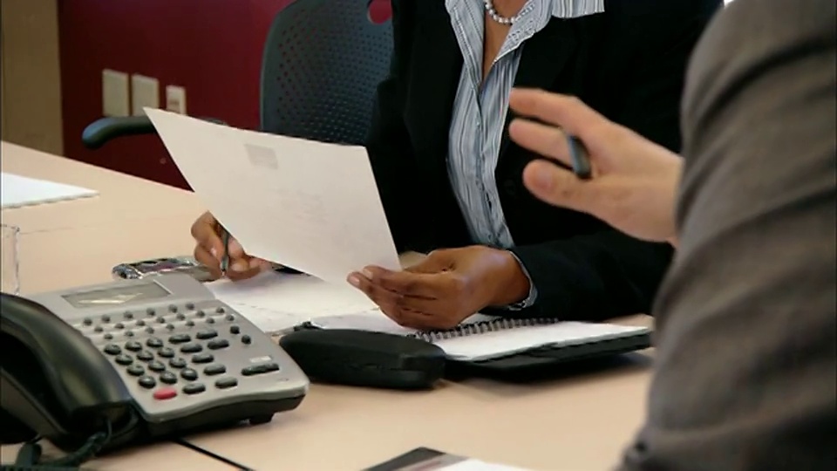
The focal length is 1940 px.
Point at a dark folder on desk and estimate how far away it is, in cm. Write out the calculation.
Position in the image: (506, 341)
Opposite edges: (297, 328), (648, 346)
Apparent size = sqrt((648 - 297)^2 + (346 - 328)^2) = 351 px
True size ≈ 31.0 cm
Depth = focal length * true size / apparent size = 1940 * 31.0 / 351 = 171.3 cm
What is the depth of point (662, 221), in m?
1.28
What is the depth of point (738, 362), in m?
1.01
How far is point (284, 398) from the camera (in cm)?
155.9
